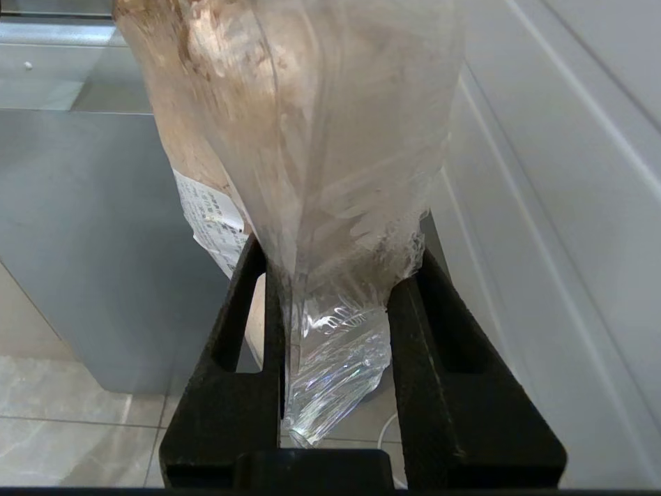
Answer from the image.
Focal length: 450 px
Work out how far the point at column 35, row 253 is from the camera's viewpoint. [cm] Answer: 64.9 centimetres
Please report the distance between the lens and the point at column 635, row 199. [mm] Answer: 169 millimetres
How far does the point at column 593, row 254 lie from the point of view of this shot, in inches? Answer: 7.4 inches
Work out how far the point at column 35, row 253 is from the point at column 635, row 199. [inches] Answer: 29.0 inches
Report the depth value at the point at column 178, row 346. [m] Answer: 0.874 metres
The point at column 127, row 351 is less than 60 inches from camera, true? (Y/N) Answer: Y
